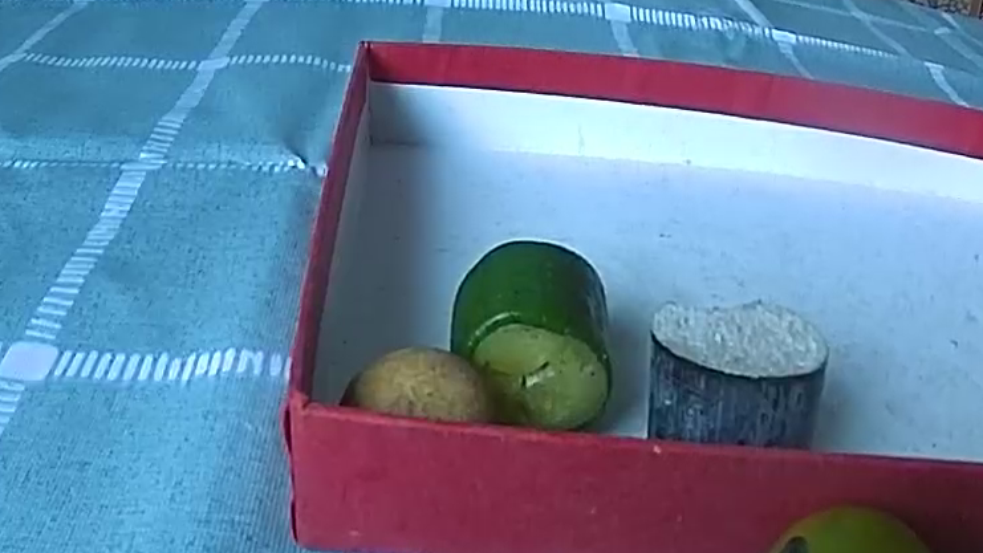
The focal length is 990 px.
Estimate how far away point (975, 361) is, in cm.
23.1
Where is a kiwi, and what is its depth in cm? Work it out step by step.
Position in the image: (410, 381)
Opposite edges: (358, 374), (488, 391)
Size in the image = √((488 - 358)² + (391 - 374)²) = 131 px
Real size ≈ 2.3 cm
Distance = focal length × real size / size in the image = 990 × 2.3 / 131 = 17.4 cm
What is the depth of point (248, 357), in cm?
22.8
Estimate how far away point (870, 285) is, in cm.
25.7
